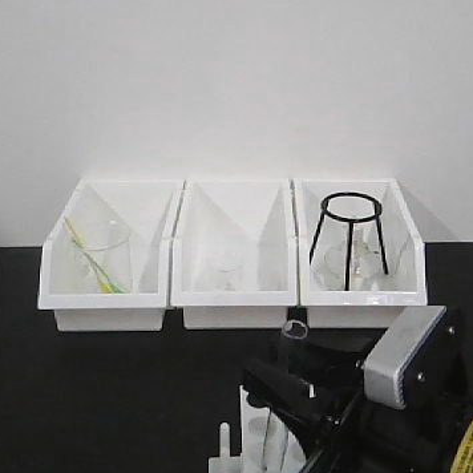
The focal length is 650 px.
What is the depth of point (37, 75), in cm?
91.3
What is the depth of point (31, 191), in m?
0.985
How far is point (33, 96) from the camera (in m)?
0.923
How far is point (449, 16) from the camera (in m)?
0.888
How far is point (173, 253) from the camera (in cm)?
80.6
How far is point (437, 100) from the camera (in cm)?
92.9
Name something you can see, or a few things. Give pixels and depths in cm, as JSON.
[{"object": "clear flask in right bin", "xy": [330, 269], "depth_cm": 94.1}, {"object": "yellow green stirring rod", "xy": [105, 281], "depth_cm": 90.1}, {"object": "black wire tripod stand", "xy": [326, 213], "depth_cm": 98.1}]
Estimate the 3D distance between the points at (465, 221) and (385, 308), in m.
0.276
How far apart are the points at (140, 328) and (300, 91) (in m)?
0.390
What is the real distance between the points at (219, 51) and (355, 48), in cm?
18.6
